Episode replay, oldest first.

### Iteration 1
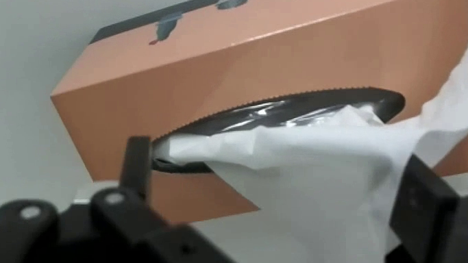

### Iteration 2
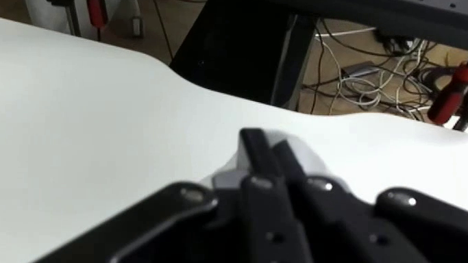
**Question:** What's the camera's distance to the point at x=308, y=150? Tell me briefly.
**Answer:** The point at x=308, y=150 sits about 47.0 cm away.

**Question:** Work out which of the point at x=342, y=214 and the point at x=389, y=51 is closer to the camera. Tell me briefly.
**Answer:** Closer: the point at x=342, y=214

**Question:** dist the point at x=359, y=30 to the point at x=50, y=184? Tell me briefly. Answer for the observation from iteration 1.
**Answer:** Best guess: 34.3 cm.

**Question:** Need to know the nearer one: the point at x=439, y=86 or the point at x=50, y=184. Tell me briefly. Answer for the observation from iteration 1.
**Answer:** the point at x=439, y=86

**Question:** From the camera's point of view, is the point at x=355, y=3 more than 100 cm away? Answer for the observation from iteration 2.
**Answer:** nope

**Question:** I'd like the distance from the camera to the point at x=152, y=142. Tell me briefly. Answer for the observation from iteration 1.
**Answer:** About 30.6 cm from the camera.

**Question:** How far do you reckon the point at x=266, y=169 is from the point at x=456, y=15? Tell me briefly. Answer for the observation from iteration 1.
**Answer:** 12.3 cm

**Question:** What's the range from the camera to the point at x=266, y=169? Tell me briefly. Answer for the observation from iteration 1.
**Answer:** 24.6 cm from the camera.

